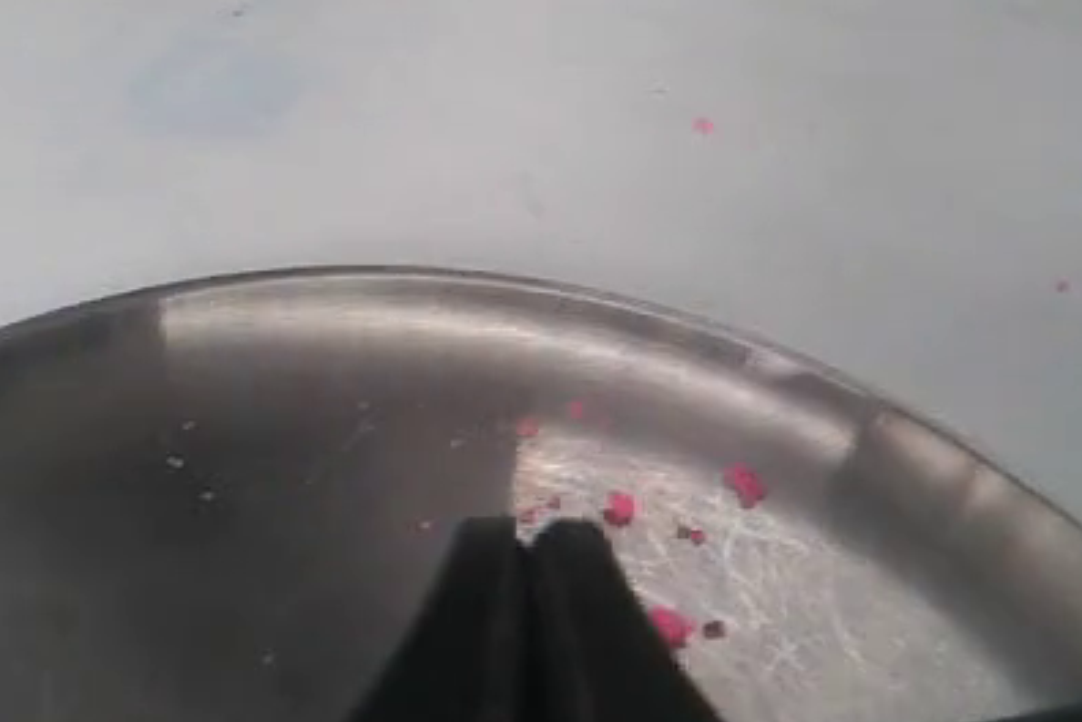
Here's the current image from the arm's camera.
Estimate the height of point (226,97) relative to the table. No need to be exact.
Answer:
approx. 0 mm
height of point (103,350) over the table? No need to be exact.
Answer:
approx. 15 mm
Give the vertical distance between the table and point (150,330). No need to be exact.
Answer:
approx. 16 mm
